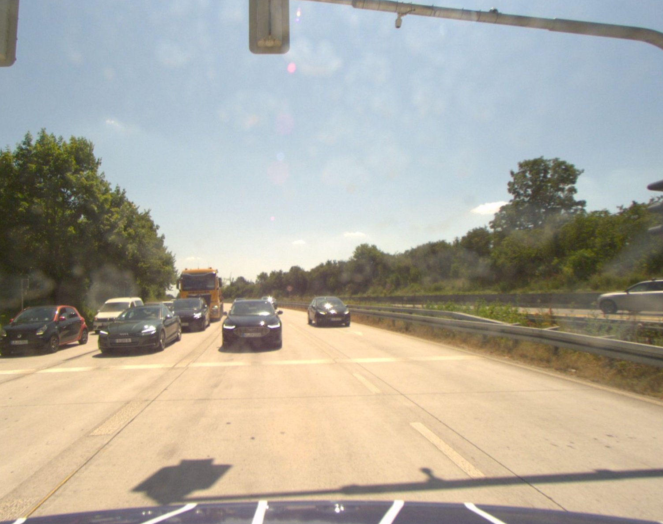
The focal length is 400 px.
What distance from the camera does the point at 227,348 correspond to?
11.2 m

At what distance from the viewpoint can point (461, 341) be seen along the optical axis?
12.6m

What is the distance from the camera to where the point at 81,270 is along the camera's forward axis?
81.0 ft

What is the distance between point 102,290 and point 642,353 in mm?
35028

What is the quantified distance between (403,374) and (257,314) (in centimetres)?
610

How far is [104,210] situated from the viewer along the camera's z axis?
77.6 feet

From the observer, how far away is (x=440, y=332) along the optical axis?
1567 cm

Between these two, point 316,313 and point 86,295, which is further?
point 86,295

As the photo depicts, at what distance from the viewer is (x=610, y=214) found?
110 ft

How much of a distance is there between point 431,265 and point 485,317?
138 feet

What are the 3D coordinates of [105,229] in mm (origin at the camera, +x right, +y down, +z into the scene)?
(-14191, -2016, 23240)

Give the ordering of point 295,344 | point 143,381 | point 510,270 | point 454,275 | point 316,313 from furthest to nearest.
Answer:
point 454,275 → point 510,270 → point 316,313 → point 295,344 → point 143,381

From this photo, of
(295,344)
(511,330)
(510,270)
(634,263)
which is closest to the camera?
(511,330)

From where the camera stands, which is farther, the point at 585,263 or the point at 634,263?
the point at 585,263

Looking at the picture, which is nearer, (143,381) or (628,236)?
(143,381)

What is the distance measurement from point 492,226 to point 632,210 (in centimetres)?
1601

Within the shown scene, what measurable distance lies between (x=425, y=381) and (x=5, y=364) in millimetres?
11227

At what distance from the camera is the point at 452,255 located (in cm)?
5388

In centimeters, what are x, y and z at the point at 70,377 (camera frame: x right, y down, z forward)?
(-589, 258, 798)

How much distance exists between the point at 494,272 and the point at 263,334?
34560 mm

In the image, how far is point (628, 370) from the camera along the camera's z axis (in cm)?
723

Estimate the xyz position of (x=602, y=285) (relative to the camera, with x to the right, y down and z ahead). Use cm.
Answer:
(1753, 180, 3044)

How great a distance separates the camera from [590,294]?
29909 millimetres
